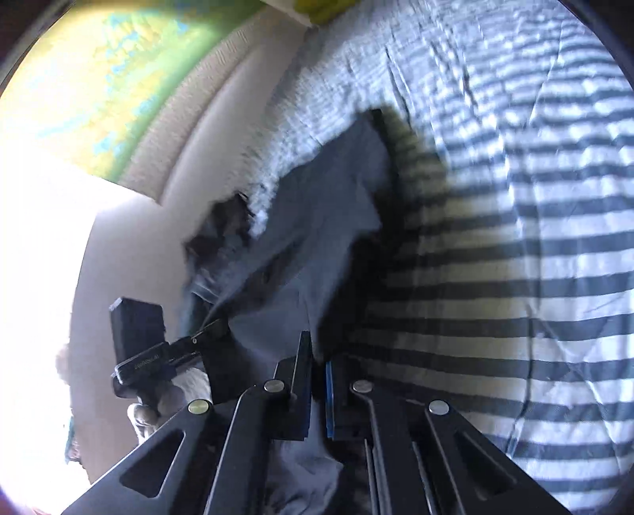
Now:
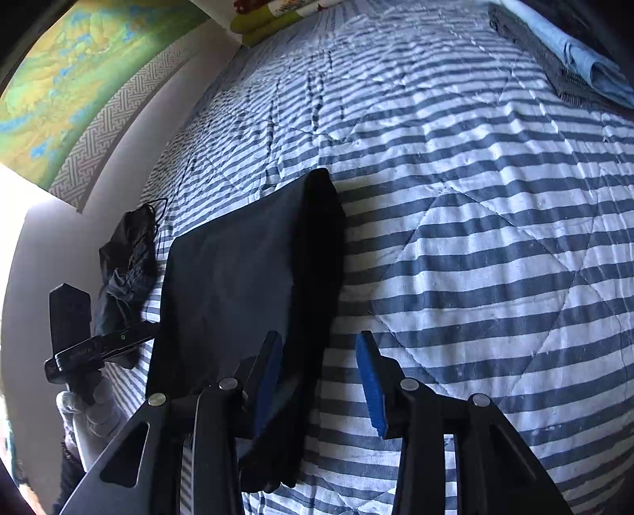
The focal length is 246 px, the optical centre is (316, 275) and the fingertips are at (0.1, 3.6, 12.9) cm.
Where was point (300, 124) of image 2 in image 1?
[448, 98]
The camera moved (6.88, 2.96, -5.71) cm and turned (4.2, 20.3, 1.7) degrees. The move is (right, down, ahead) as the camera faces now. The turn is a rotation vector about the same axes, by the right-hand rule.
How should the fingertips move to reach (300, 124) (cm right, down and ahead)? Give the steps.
In image 1: (448, 98)
Lens distortion: too large to triangulate
Estimated depth ≈ 24.3 cm
Right of the camera ≈ -1.9 cm
Down from the camera ≈ -17.2 cm
From the fingertips = (right, down, depth) - fingertips = (-1.9, -17.2, 24.3) - (0.1, 3.6, 12.9) = (-2.0, -20.8, 11.4) cm
If I closed now, would that point be between the fingertips? no
